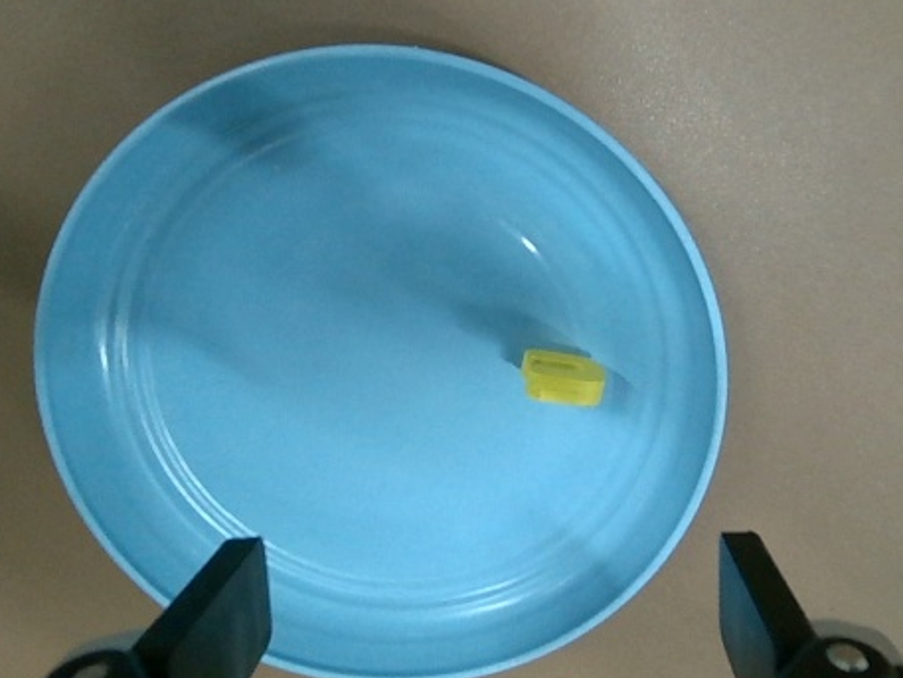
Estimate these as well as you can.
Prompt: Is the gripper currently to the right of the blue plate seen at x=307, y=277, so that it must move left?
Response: Yes.

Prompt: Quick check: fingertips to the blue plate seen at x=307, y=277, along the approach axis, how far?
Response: Around 0.071 m.

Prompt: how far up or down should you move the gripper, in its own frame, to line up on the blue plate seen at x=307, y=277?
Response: Up 0.048 m.

